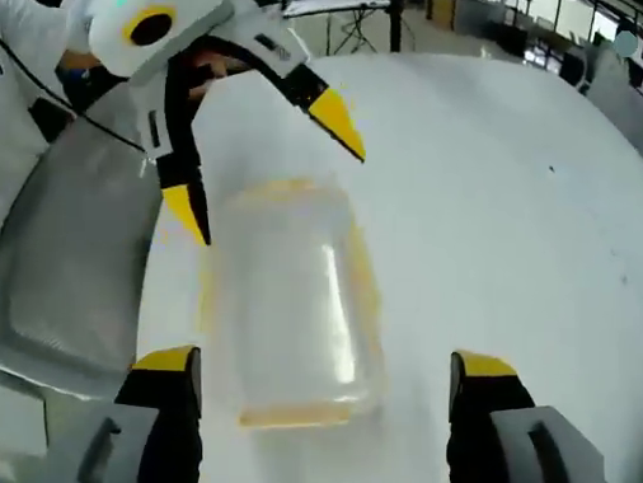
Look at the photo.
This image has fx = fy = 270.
Prompt: the surface at (440, 89) or the surface at (103, 252) nearer to camera
Response: the surface at (103, 252)

Prompt: please estimate depth for the surface at (242, 456)
Response: 16.4 centimetres

Prompt: Give an estimate of the distance between the surface at (257, 329) and the surface at (242, 456).
Response: 11.9 centimetres

Prompt: What's the z-distance of the surface at (280, 299) from the camera?
Response: 24.1 centimetres

Prompt: what depth is the surface at (257, 329) at
Response: 22.7 centimetres

Prompt: Assess if the surface at (296, 90) is at a larger distance from the camera than the surface at (378, 381). Write 1 for yes and 0 for no.
Response: 0

